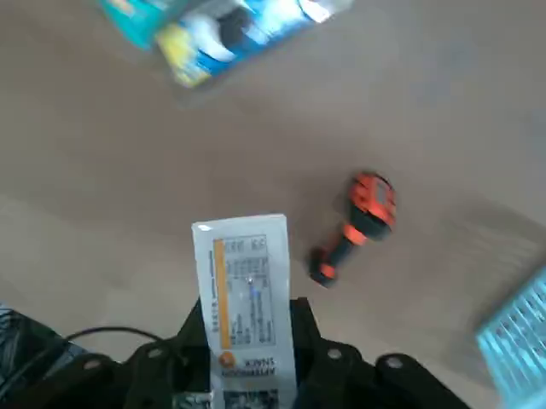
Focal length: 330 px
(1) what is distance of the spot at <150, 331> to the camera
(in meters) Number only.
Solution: 0.746
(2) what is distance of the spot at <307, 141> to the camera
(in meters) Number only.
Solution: 0.527
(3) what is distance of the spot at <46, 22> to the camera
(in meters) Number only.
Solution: 0.488
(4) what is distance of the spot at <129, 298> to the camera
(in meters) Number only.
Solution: 0.709
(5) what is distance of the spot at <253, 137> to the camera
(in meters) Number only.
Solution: 0.533
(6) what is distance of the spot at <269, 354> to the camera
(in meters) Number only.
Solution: 0.114
